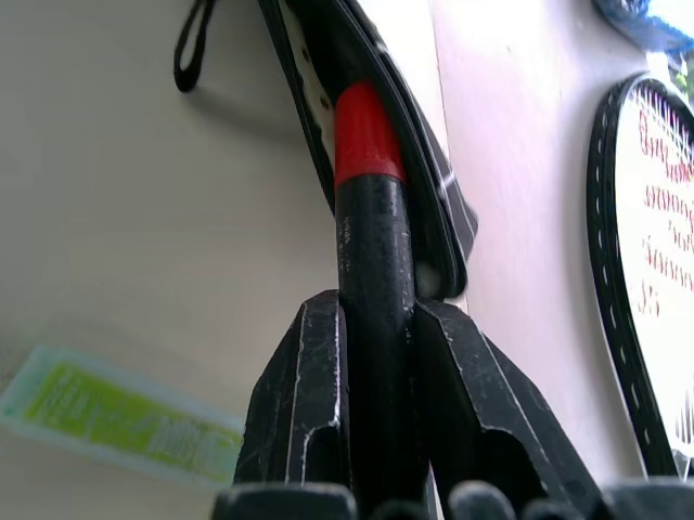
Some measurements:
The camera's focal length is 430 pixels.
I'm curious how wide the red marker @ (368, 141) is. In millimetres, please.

Around 15 millimetres.

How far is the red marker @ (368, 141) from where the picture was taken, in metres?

Around 0.106 metres.

